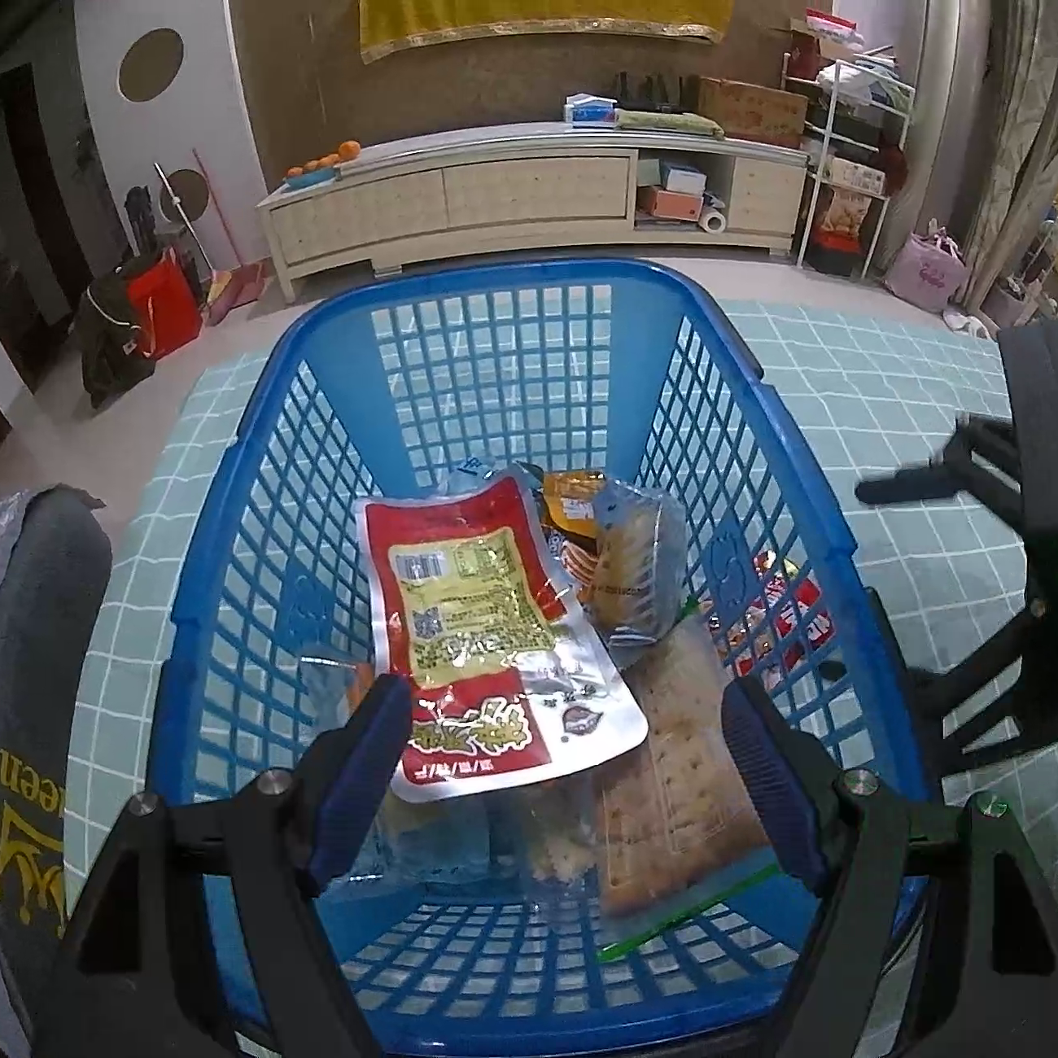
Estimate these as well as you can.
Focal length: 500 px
[request] Between the pale low cabinet @ (539, 195) and the teal checked cloth @ (882, 390), which is at greater depth? Tell me briefly.
[reply] The pale low cabinet is deeper.
[request] The wrapped biscuit pack @ (634, 562): how long? Tell me briefly.
[reply] My estimate is 6.7 cm.
